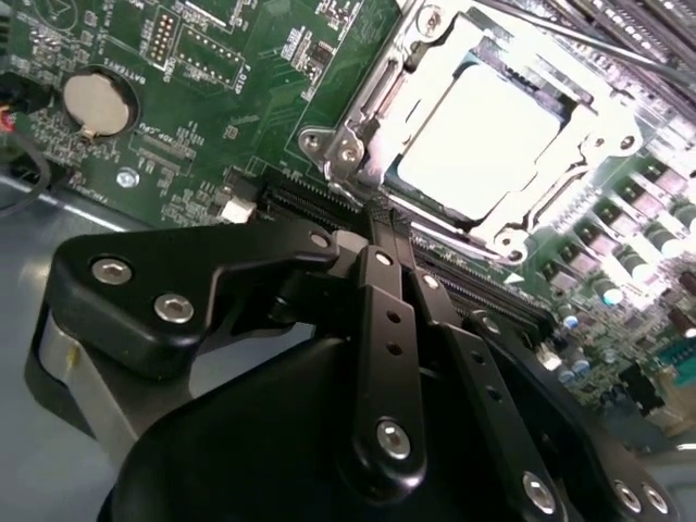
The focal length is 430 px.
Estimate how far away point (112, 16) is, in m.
0.128
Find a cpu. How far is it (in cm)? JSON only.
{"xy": [484, 129], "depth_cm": 13.8}
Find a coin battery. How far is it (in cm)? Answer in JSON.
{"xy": [96, 100], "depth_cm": 13.6}
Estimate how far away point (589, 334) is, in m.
0.203
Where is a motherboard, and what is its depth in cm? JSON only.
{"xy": [218, 98], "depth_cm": 14.1}
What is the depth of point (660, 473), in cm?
17.9
